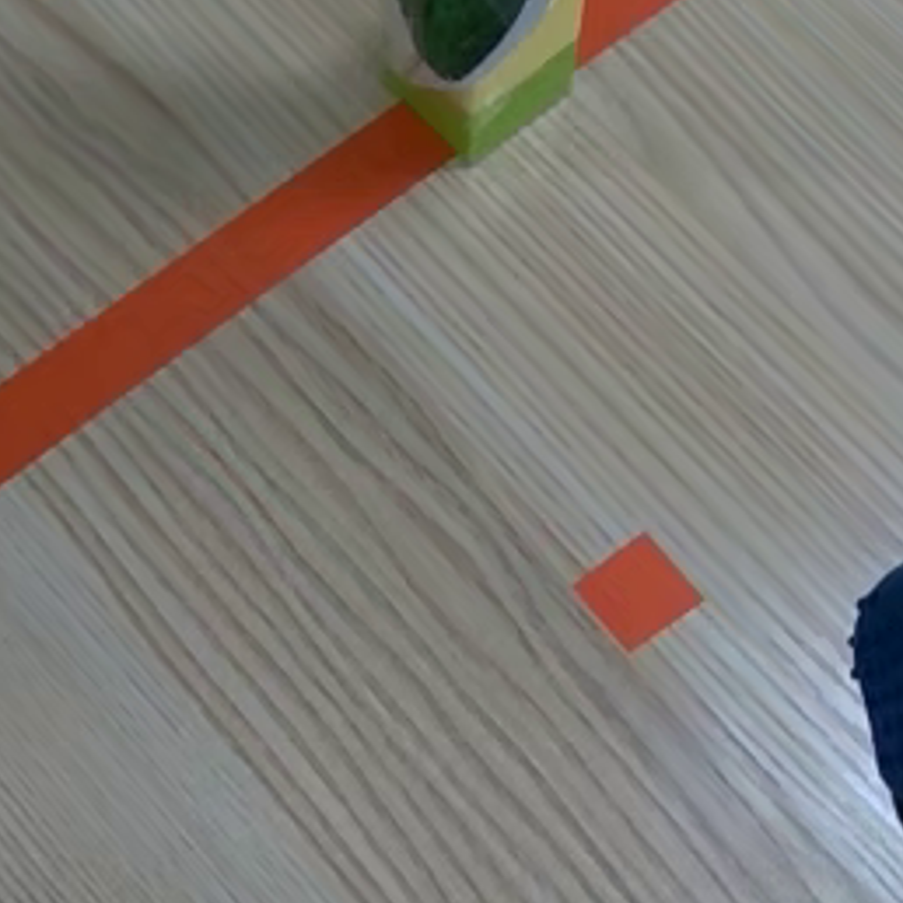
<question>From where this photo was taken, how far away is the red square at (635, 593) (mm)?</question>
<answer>288mm.</answer>
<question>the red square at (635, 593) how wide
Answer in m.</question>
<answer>0.020m.</answer>
